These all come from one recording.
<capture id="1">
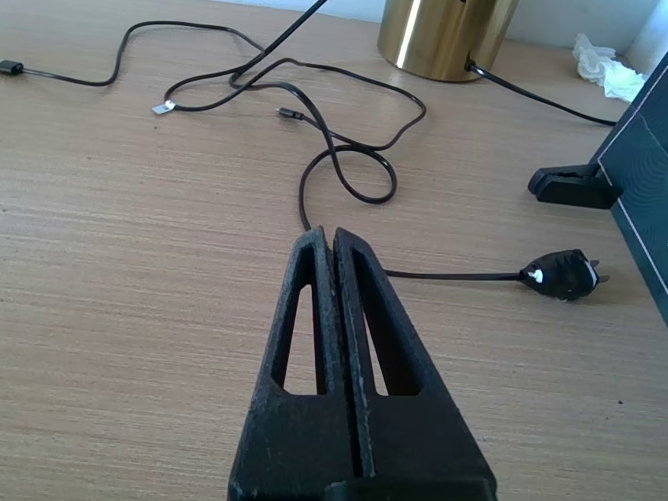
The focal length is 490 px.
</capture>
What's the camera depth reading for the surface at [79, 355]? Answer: roughly 0.254 m
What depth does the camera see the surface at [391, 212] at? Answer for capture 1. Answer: roughly 0.378 m
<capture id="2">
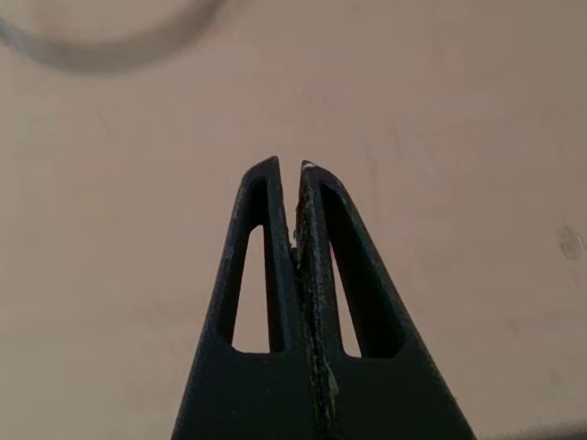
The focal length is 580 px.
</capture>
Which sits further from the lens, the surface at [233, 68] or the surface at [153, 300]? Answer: the surface at [233, 68]
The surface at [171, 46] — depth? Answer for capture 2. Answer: roughly 0.319 m
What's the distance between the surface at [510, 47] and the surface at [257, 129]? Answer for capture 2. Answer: roughly 0.141 m
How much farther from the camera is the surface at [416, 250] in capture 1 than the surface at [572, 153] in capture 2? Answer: 0.075 m
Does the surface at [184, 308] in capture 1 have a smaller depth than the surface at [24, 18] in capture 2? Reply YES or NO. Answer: YES
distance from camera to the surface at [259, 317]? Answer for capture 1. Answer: roughly 0.292 m
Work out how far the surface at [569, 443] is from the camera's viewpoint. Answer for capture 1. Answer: roughly 0.279 m
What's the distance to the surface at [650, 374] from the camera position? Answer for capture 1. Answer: roughly 0.322 m
